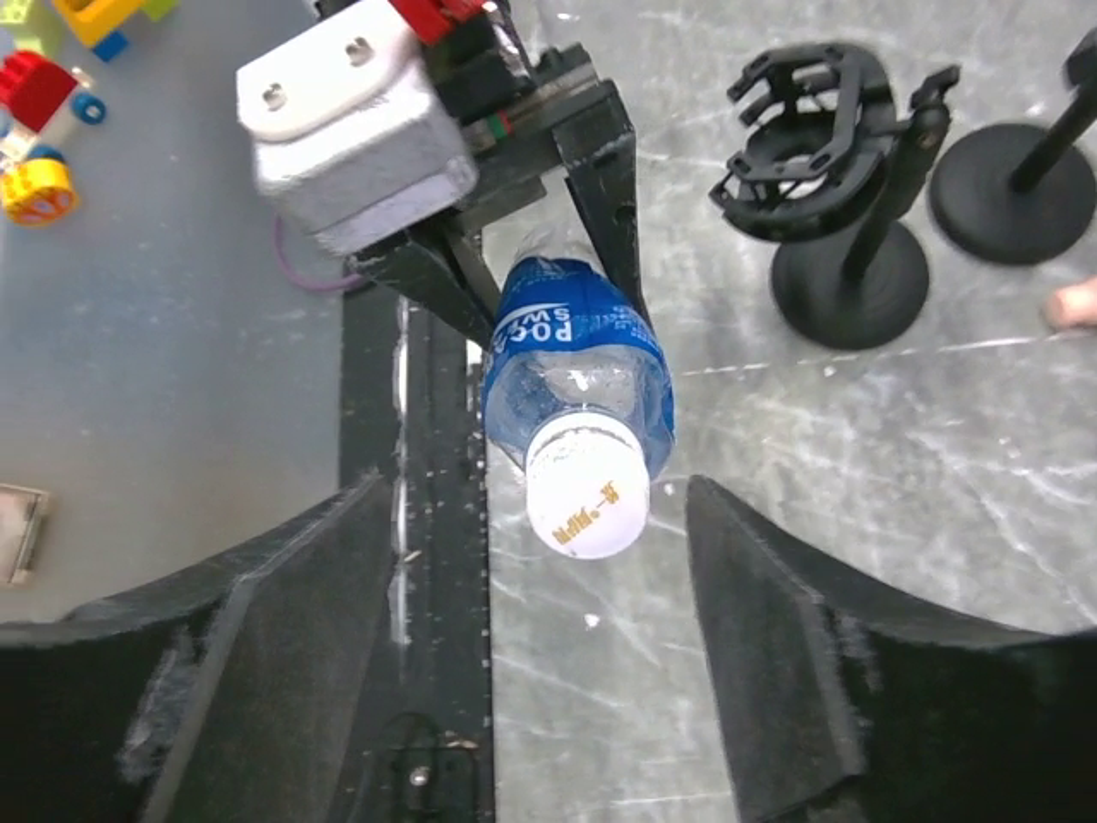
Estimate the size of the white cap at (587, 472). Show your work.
Physical size ≈ 3.6 cm
Edge pixels: (587, 412), (587, 558)
Apparent size = 558 - 412 = 146 px
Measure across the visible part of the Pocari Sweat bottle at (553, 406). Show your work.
Physical size ≈ 5.7 cm
Edge pixels: (489, 438), (661, 354)
Apparent size = √((661 - 489)² + (438 - 354)²) = 191 px
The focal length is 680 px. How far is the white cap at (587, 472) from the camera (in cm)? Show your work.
Distance = focal length · physical size / apparent size = 680 · 3.6 / 146 = 16.8 cm
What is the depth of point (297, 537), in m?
0.105
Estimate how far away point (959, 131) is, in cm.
50.8
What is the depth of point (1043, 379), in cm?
45.7
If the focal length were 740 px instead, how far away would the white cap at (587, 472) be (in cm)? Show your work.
Distance = focal length · physical size / apparent size = 740 · 3.6 / 146 = 18.2 cm
